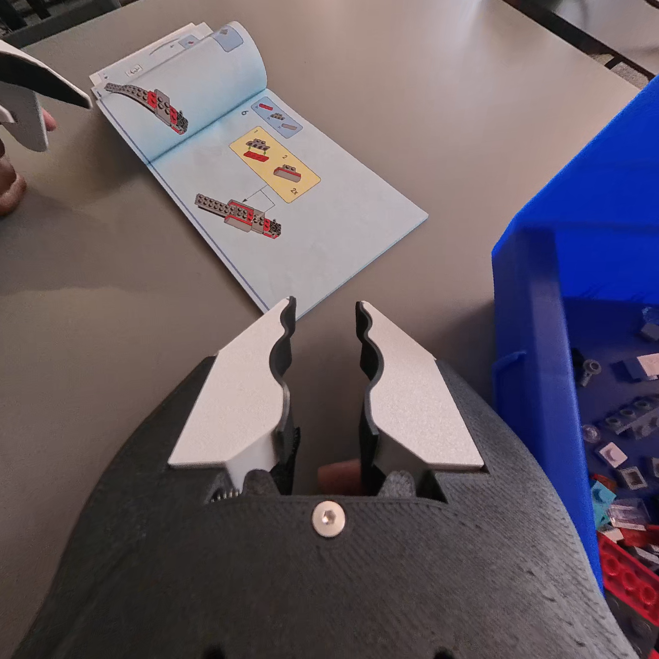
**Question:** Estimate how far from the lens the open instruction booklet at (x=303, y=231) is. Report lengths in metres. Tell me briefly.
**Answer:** The depth of the open instruction booklet at (x=303, y=231) is 0.193 m.

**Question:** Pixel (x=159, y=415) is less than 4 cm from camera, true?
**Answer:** No.

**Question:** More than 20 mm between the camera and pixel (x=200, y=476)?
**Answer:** Yes.

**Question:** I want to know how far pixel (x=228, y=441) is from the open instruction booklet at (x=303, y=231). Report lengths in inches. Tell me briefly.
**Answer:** From pixel (x=228, y=441) to the open instruction booklet at (x=303, y=231) it is 6.2 in.

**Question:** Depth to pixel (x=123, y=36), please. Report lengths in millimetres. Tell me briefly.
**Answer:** The estimated depth of pixel (x=123, y=36) from the camera is 310 mm.

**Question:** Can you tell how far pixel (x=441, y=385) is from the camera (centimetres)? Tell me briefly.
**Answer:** Relative to the camera, pixel (x=441, y=385) sits at a depth of 8.6 cm.

